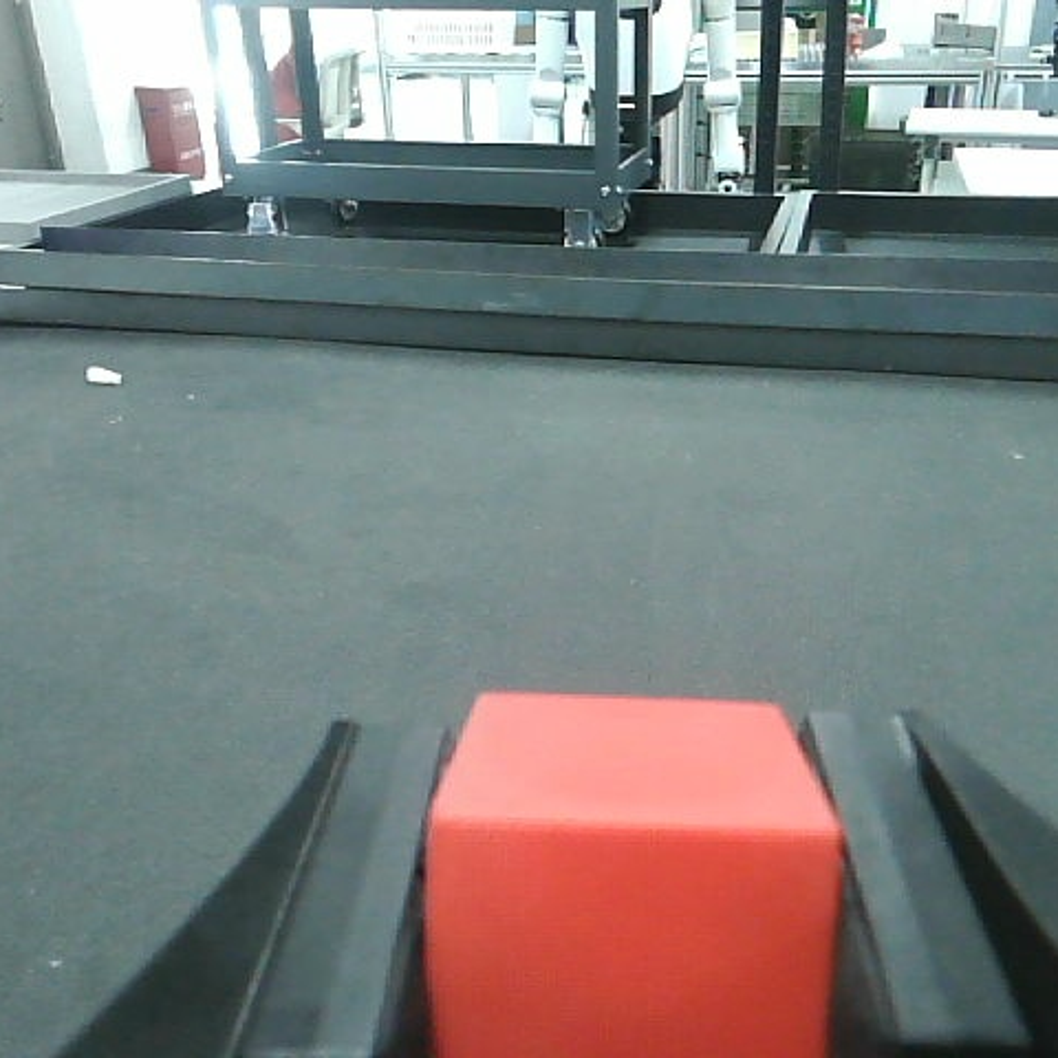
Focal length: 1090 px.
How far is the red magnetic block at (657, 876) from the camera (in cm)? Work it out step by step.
Real size ≈ 3.2 cm
Endpoints: (428, 876), (840, 876)
Size in pixels = 840 - 428 = 412 px
Depth = focal length × real size / size in pixels = 1090 × 3.2 / 412 = 8.5 cm
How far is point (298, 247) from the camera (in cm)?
130.3
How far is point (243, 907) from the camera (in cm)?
8.2
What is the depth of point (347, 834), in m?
0.089
